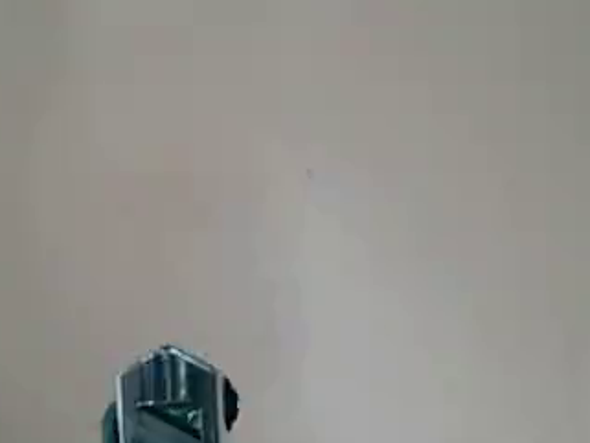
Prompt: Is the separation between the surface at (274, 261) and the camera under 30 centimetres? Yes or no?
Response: No.

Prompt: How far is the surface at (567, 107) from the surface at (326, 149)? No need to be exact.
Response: Roughly 15 centimetres.

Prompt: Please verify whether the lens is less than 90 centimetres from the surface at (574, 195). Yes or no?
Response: Yes.

